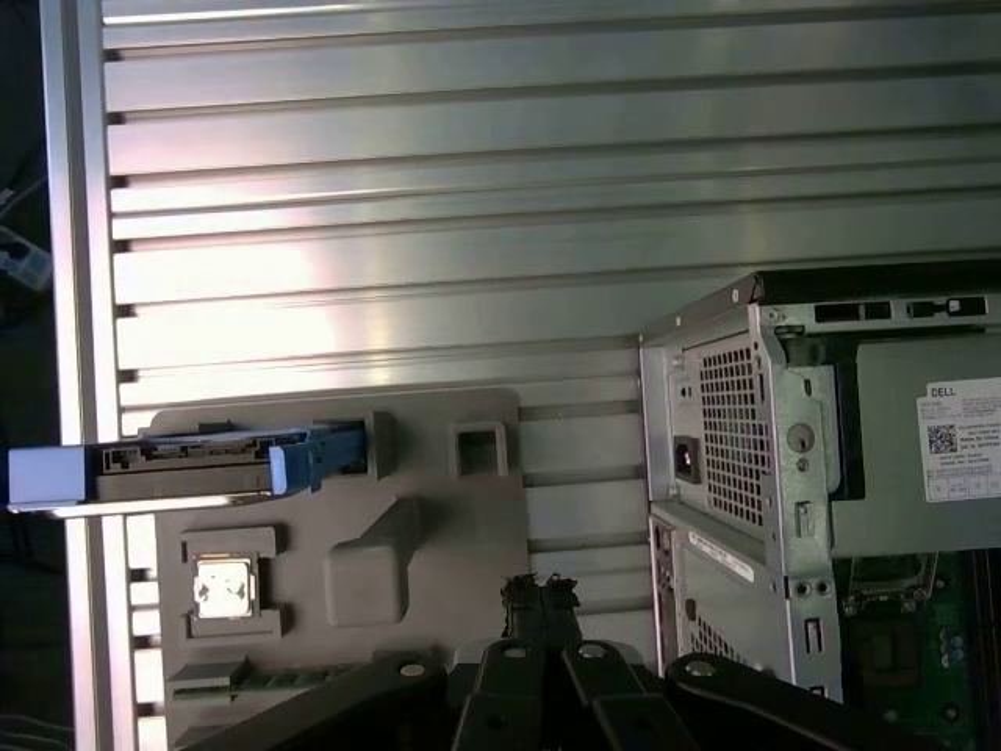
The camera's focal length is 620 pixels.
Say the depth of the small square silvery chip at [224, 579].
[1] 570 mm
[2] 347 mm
[2]
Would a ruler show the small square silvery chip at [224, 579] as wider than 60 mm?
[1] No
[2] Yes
[1]
